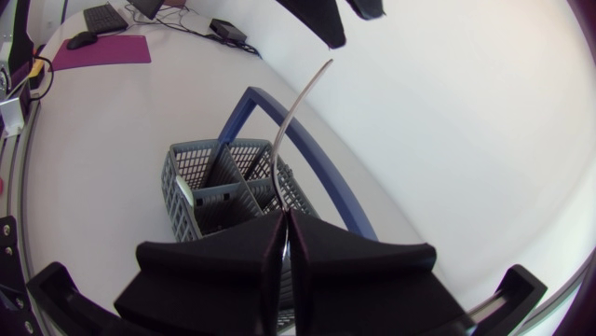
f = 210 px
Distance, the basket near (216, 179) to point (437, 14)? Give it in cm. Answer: The actual distance between the basket near (216, 179) and point (437, 14) is close to 78.9 cm.
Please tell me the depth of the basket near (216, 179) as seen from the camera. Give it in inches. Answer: From where the picture was taken, the basket near (216, 179) is about 11.0 in away.
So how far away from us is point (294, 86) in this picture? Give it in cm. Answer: Point (294, 86) lies at roughly 87.1 cm from the camera.
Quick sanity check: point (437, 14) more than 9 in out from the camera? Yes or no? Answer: Yes.
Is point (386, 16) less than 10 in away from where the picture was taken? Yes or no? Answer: No.
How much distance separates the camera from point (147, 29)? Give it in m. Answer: Point (147, 29) lies at roughly 0.618 m from the camera.
